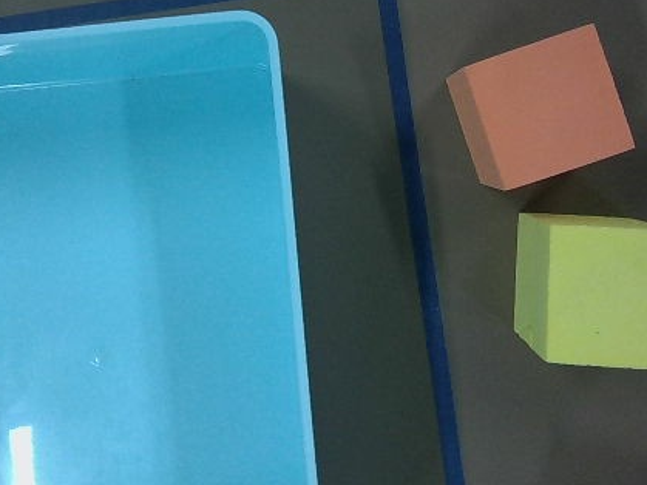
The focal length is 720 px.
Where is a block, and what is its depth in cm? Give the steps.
Position in the image: (541, 115)
Edge pixels: (465, 135), (615, 85)
Span in the image = √((615 − 465)² + (135 − 85)²) = 158 px
True span ≈ 7.5 cm
Distance from the camera = focal length × true span / span in the image = 720 × 7.5 / 158 = 34.2 cm
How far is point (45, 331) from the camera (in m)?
0.40
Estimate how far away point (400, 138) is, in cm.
39.3
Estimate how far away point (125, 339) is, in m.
0.40
